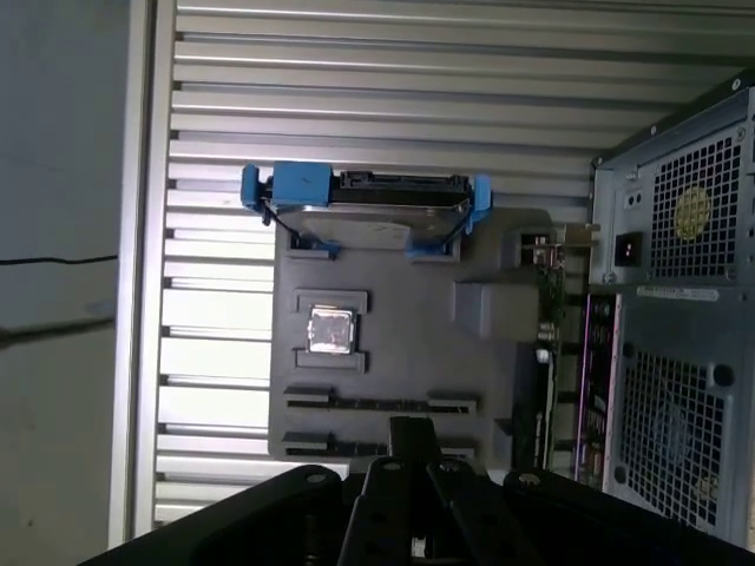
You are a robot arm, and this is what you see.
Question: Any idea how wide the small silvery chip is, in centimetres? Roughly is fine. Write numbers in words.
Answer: three centimetres

